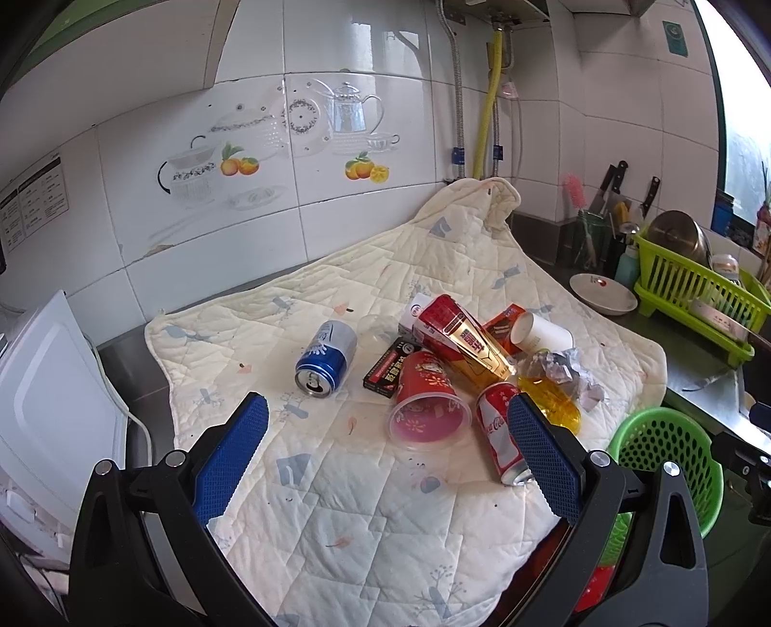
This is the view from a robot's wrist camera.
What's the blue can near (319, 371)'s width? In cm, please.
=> roughly 6.2 centimetres
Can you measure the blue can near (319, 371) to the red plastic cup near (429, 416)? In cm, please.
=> roughly 15.2 centimetres
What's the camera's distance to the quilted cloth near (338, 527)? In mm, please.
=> roughly 239 millimetres
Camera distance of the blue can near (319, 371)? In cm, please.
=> roughly 37.2 centimetres
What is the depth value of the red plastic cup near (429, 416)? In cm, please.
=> roughly 35.8 centimetres
